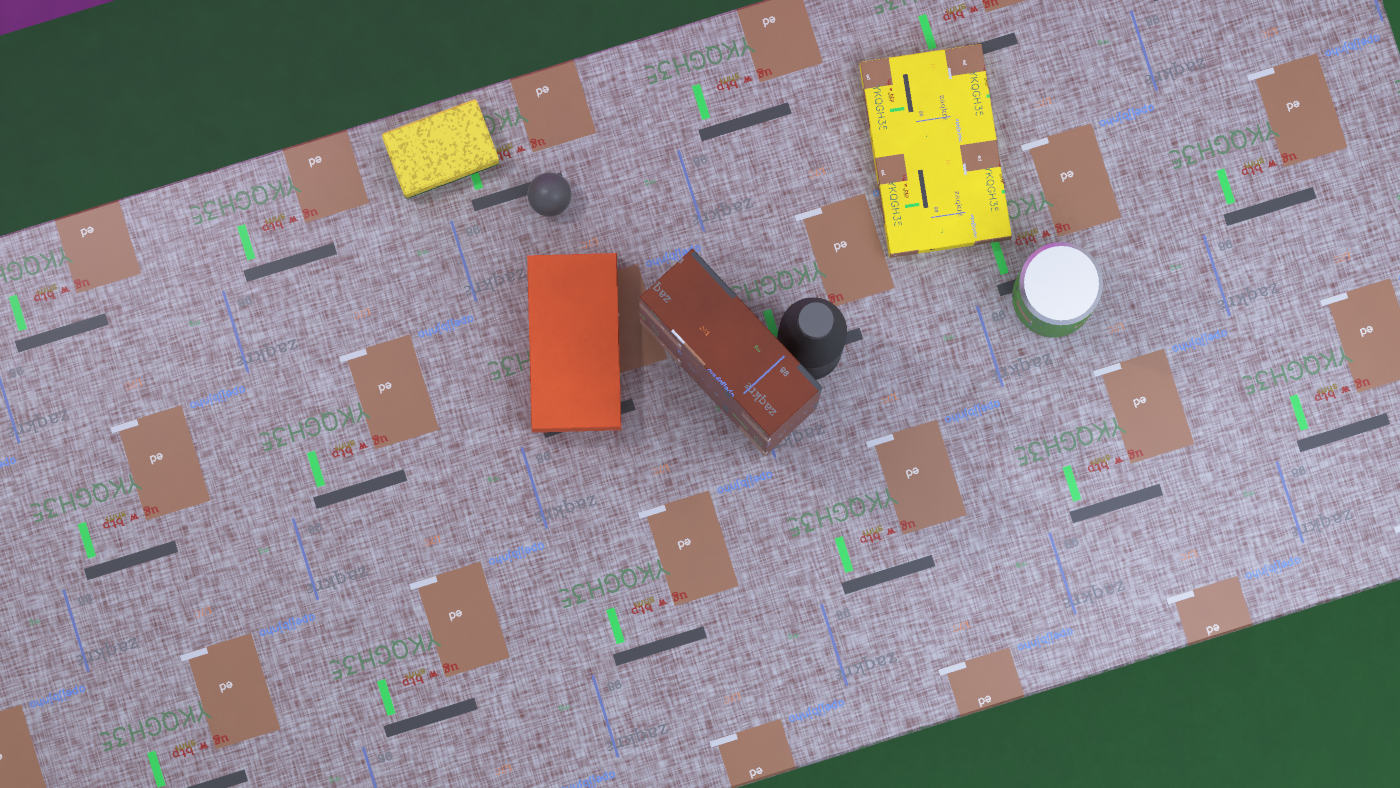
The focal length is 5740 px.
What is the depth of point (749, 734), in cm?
513.4
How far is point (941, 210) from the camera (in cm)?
515.7
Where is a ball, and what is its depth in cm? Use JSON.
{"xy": [549, 194], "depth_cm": 513.9}
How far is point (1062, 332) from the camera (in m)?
5.126
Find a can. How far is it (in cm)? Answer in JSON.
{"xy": [1057, 289], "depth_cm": 506.4}
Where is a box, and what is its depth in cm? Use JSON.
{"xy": [935, 150], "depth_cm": 516.2}
